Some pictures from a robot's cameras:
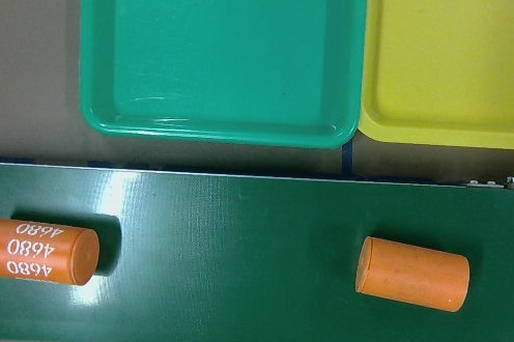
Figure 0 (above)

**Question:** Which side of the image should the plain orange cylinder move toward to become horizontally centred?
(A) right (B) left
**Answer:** B

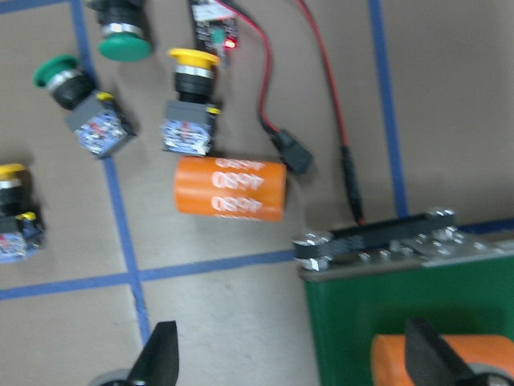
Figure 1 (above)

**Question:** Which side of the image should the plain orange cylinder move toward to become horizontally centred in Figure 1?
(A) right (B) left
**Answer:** B

